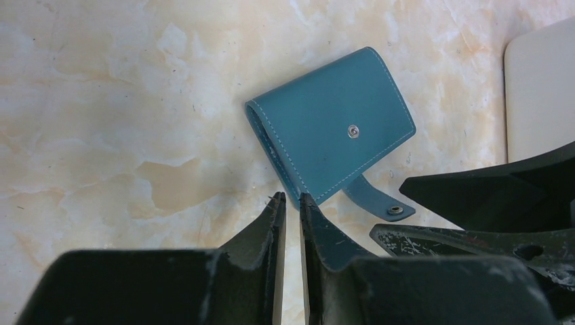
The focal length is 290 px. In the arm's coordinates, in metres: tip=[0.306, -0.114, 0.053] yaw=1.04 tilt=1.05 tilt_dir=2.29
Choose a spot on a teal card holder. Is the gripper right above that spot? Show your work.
Teal card holder: at (332, 121)
Going straight down, the gripper lands at: (292, 200)
Error right in the picture ~ 0.035 m
Error up in the picture ~ 0.047 m
Picture right, in the arm's axes = (cos(yaw), sin(yaw)) = (cos(1.04), sin(1.04)) = (0.506, 0.862)
Picture up, in the arm's axes = (-sin(yaw), cos(yaw)) = (-0.862, 0.506)
Move = error right * picture right + error up * picture up = 0.035 * (0.506, 0.862) + 0.047 * (-0.862, 0.506) = (-0.023, 0.054) m
Goal = tip + move = (0.306, -0.114) + (-0.023, 0.054) = (0.283, -0.060) m
Length of the move = sqrt((-0.023)**2 + 0.054**2) = 0.059 m
Lined up (within 0.02 m)? 0.059 >= 0.02, so no
